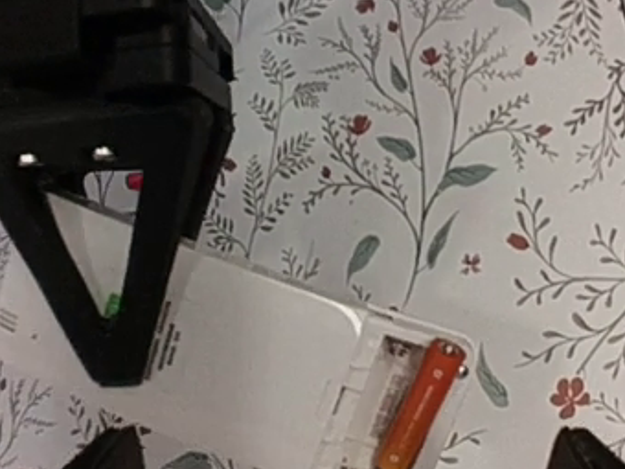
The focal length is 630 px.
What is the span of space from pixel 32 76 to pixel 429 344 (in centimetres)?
12.2

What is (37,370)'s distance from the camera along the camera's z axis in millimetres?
169

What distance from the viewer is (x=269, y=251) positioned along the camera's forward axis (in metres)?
0.34

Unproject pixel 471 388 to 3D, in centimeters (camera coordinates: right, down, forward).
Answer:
(7.4, 7.4, 28.4)

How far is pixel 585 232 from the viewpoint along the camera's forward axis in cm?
28.6

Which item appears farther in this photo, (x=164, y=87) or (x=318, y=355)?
(x=318, y=355)

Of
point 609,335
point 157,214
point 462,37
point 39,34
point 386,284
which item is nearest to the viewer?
point 39,34

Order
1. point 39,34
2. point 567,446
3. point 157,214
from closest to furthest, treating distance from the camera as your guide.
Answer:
point 567,446 → point 39,34 → point 157,214

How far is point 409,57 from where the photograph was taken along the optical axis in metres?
0.34

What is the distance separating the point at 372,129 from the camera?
33.8 cm

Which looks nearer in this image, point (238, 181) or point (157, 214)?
point (157, 214)

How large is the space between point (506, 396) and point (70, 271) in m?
0.20

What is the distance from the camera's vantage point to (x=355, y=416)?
0.562ft

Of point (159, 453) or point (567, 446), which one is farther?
point (159, 453)

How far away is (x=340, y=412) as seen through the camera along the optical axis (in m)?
0.17

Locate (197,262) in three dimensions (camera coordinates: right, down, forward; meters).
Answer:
(-0.031, 0.008, 0.166)

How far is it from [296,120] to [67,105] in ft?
0.73

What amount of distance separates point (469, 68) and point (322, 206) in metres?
0.11

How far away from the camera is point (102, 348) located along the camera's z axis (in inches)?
6.40

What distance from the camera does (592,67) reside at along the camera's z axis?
306 mm

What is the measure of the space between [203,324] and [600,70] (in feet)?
0.83

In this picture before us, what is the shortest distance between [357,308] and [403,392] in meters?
0.03

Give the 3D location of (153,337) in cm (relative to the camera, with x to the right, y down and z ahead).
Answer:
(-4.3, 2.8, 16.5)
